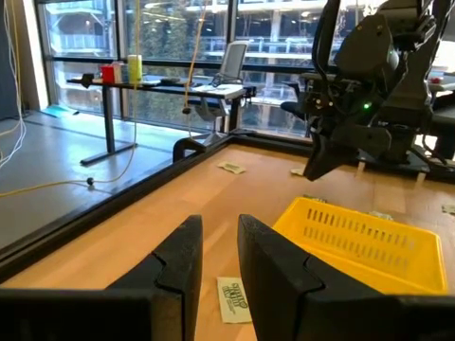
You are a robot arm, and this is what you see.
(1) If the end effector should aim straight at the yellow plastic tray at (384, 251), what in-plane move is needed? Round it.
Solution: Right 22cm; down 15cm.
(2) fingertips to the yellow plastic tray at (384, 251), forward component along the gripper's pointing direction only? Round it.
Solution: Roughly 21cm.
